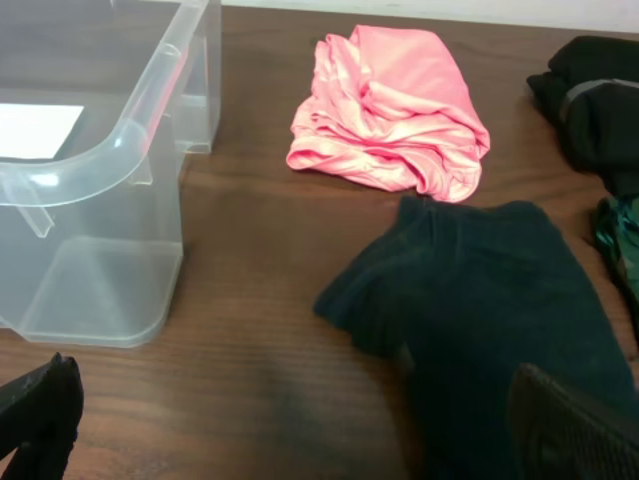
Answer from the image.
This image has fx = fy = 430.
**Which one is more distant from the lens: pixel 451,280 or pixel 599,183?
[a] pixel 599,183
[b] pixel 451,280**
[a]

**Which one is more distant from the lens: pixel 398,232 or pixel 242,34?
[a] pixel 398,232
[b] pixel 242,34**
[b]

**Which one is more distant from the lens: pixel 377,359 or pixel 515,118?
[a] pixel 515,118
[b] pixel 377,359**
[a]

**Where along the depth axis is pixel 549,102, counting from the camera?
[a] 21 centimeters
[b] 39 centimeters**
[b]

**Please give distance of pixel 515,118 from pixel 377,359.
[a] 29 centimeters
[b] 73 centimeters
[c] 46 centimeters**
[a]

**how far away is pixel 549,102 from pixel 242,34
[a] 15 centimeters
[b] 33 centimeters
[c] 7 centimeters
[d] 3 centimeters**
[b]

